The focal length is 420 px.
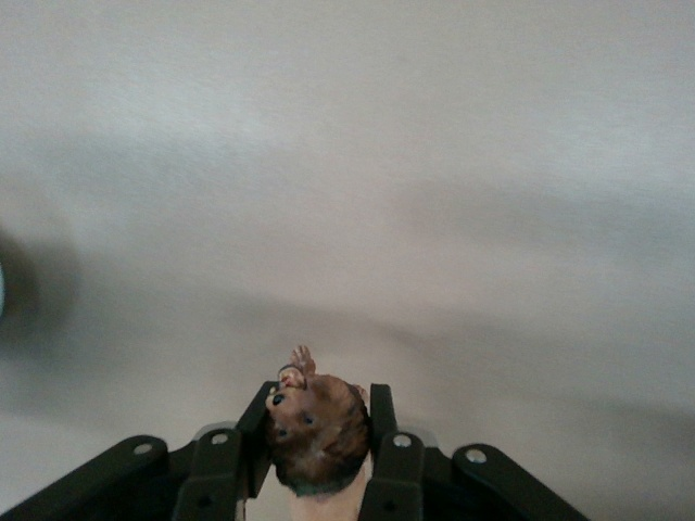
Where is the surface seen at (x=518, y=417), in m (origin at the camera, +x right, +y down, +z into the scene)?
(0.096, 0.087, 0.239)

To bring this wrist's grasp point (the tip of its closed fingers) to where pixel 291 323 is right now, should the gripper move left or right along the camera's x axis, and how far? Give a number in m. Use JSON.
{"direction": "left", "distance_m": 0.024}

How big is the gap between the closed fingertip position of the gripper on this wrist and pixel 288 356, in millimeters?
89

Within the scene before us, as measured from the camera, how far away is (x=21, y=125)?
0.782 feet

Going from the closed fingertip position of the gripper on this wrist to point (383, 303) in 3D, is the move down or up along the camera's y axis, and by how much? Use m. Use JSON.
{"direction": "up", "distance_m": 0.041}

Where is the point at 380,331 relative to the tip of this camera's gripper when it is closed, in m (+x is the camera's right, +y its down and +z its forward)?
(0.027, -0.025, 0.074)

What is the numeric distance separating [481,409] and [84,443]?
0.860 ft

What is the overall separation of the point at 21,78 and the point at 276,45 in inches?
5.80

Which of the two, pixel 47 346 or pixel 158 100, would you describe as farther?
pixel 47 346

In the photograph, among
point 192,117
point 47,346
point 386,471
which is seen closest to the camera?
point 386,471

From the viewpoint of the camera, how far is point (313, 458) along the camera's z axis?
11.8 centimetres

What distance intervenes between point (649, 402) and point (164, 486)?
0.799 ft

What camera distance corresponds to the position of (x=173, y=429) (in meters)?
0.271

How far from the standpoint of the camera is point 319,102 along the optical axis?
214mm

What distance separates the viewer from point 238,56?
0.215 m

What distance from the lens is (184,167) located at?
231 millimetres

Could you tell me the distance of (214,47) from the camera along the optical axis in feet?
0.706

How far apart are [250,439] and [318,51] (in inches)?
7.11

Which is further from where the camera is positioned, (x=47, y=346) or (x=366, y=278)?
(x=47, y=346)

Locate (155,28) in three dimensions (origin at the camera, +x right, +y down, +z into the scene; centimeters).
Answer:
(-10.1, -12.3, 21.7)

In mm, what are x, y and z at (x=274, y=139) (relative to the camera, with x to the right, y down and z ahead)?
(-40, -66, 222)

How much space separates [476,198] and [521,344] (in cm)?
8.4

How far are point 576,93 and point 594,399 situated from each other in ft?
0.531

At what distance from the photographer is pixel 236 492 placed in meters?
0.089

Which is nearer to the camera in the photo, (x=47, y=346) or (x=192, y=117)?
(x=192, y=117)

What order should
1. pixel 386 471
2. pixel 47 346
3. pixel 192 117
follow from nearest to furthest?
1. pixel 386 471
2. pixel 192 117
3. pixel 47 346

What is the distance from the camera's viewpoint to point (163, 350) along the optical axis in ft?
0.848
